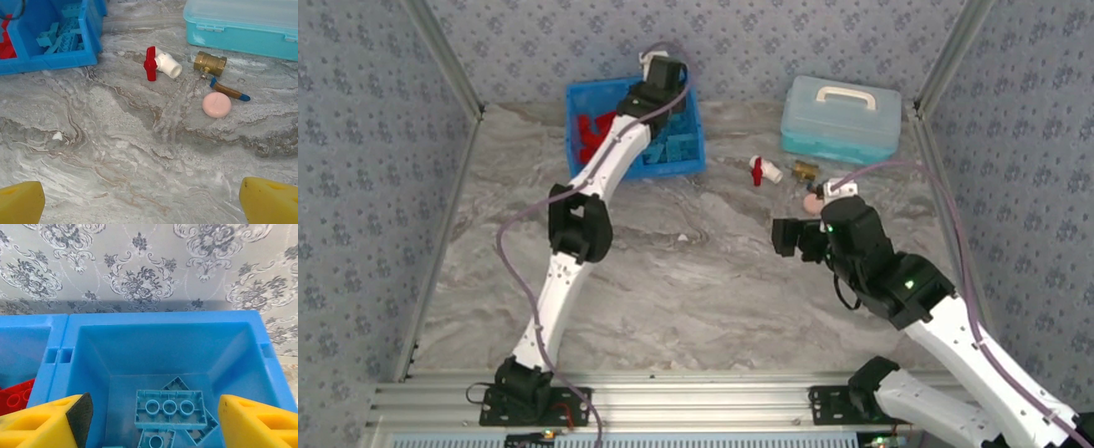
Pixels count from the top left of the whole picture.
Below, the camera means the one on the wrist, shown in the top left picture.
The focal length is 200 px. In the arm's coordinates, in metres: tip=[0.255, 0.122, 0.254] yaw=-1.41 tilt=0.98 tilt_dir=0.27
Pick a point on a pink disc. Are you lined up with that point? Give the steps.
Pink disc: at (216, 105)
Going straight down, the gripper lands at: (168, 216)
Error right in the picture ≈ 0.100 m
Error up in the picture ≈ 0.170 m
Picture right, in the arm's axes = (cos(yaw), sin(yaw)) = (cos(-1.41), sin(-1.41)) = (0.160, -0.987)
Picture up, in the arm's axes = (-sin(yaw), cos(yaw)) = (0.987, 0.160)
Move = error right * picture right + error up * picture up = 0.100 * (0.160, -0.987) + 0.170 * (0.987, 0.160) = (0.184, -0.072) m
New position = tip + move = (0.255, 0.122) + (0.184, -0.072) = (0.439, 0.050) m
Length of the move = sqrt(0.184^2 + (-0.072)^2) = 0.198 m
Lined up (within 0.02 m)? 0.198 >= 0.02, so no
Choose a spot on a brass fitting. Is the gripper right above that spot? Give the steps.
Brass fitting: at (210, 62)
Going straight down, the gripper lands at: (168, 216)
Error right in the picture ≈ 0.102 m
Error up in the picture ≈ 0.255 m
Picture right, in the arm's axes = (cos(yaw), sin(yaw)) = (cos(-1.41), sin(-1.41)) = (0.160, -0.987)
Picture up, in the arm's axes = (-sin(yaw), cos(yaw)) = (0.987, 0.160)
Move = error right * picture right + error up * picture up = 0.102 * (0.160, -0.987) + 0.255 * (0.987, 0.160) = (0.268, -0.060) m
New position = tip + move = (0.255, 0.122) + (0.268, -0.060) = (0.523, 0.062) m
Length of the move = sqrt(0.268^2 + (-0.060)^2) = 0.275 m
Lined up (within 0.02 m)? 0.275 >= 0.02, so no
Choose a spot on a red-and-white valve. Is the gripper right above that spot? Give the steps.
Red-and-white valve: at (162, 65)
Going straight down, the gripper lands at: (168, 216)
Error right in the picture ≈ 0.012 m, ignoring height (the point only appears left of the landing spot because of the viewpoint)
Error up in the picture ≈ 0.263 m
Picture right, in the arm's axes = (cos(yaw), sin(yaw)) = (cos(-1.41), sin(-1.41)) = (0.160, -0.987)
Picture up, in the arm's axes = (-sin(yaw), cos(yaw)) = (0.987, 0.160)
Move = error right * picture right + error up * picture up = 0.012 * (0.160, -0.987) + 0.263 * (0.987, 0.160) = (0.262, 0.030) m
New position = tip + move = (0.255, 0.122) + (0.262, 0.030) = (0.517, 0.152) m
Length of the move = sqrt(0.262^2 + 0.030^2) = 0.264 m
Lined up (within 0.02 m)? 0.264 >= 0.02, so no
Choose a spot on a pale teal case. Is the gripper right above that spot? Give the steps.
Pale teal case: at (242, 38)
Going straight down, the gripper lands at: (168, 216)
Error right in the picture ≈ 0.169 m
Error up in the picture ≈ 0.296 m
Picture right, in the arm's axes = (cos(yaw), sin(yaw)) = (cos(-1.41), sin(-1.41)) = (0.160, -0.987)
Picture up, in the arm's axes = (-sin(yaw), cos(yaw)) = (0.987, 0.160)
Move = error right * picture right + error up * picture up = 0.169 * (0.160, -0.987) + 0.296 * (0.987, 0.160) = (0.319, -0.119) m
New position = tip + move = (0.255, 0.122) + (0.319, -0.119) = (0.574, 0.003) m
Length of the move = sqrt(0.319^2 + (-0.119)^2) = 0.340 m
Lined up (within 0.02 m)? 0.340 >= 0.02, so no
